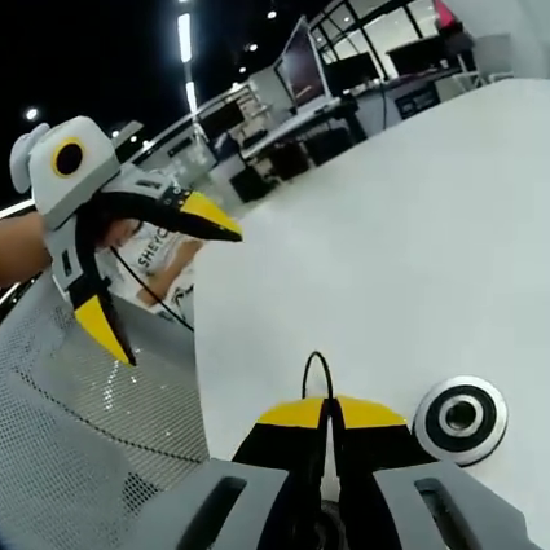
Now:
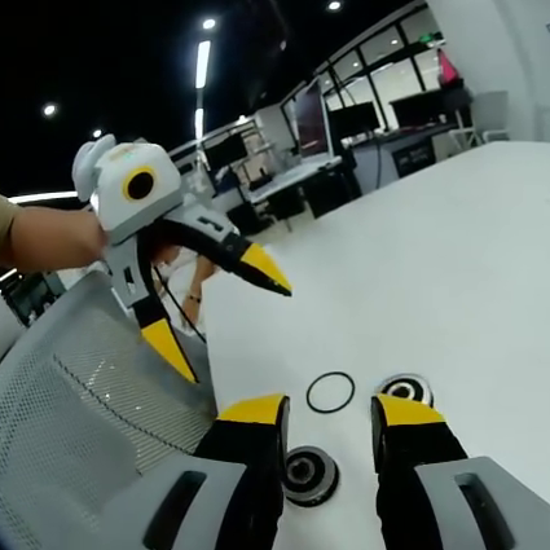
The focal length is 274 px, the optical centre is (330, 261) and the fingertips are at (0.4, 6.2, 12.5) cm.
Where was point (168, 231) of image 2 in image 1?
[110, 204]
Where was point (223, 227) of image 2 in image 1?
[161, 183]
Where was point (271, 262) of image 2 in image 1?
[215, 207]
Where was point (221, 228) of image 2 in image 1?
[160, 185]
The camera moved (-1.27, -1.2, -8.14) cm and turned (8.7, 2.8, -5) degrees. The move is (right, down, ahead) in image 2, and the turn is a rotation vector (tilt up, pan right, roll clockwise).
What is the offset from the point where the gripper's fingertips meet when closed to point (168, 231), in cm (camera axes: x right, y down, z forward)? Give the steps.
Match in image 1: (110, 204)
Lens distortion: too large to triangulate
Depth ≈ 20.5 cm
Right of the camera ≈ -13.9 cm
Down from the camera ≈ -2.6 cm
Offset = (right, down, depth) − fingertips = (-13.9, -2.6, 20.5) − (0.4, 6.2, 12.5) = (-14.3, -8.8, 8.0) cm
Between the fingers? no
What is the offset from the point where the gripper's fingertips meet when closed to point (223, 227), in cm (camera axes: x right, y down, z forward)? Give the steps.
Match in image 1: (161, 183)
Lens distortion: too large to triangulate
Depth ≈ 21.2 cm
Right of the camera ≈ -8.8 cm
Down from the camera ≈ -2.9 cm
Offset = (right, down, depth) − fingertips = (-8.8, -2.9, 21.2) − (0.4, 6.2, 12.5) = (-9.2, -9.1, 8.7) cm
Between the fingers? no
